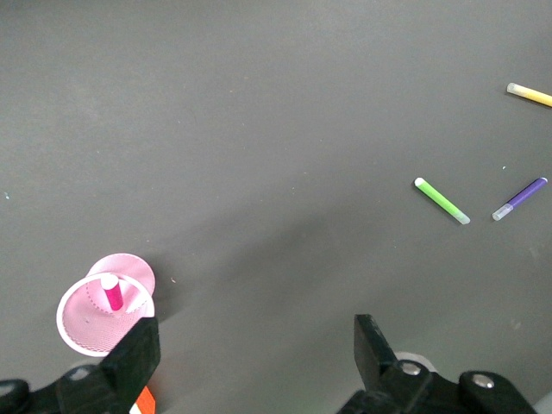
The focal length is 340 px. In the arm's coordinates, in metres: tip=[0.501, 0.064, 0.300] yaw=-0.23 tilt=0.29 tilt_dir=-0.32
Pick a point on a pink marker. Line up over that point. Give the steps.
Pink marker: pixel (109, 280)
Going straight down, the gripper lands at: (208, 233)
Offset right in the picture ≈ -0.104 m
Offset up in the picture ≈ -0.020 m
Picture right, in the arm's axes = (cos(yaw), sin(yaw)) = (cos(-0.23), sin(-0.23)) = (0.974, -0.228)
Picture up, in the arm's axes = (-sin(yaw), cos(yaw)) = (0.228, 0.974)
Move = offset right * picture right + offset up * picture up = -0.104 * (0.974, -0.228) + (-0.020) * (0.228, 0.974) = (-0.106, 0.004) m
Target = tip + move = (0.501, 0.064) + (-0.106, 0.004) = (0.395, 0.068) m
Distance to move = sqrt((-0.106)^2 + 0.004^2) = 0.106 m
Lined up already (within 0.02 m)? 0.106 >= 0.02, so no
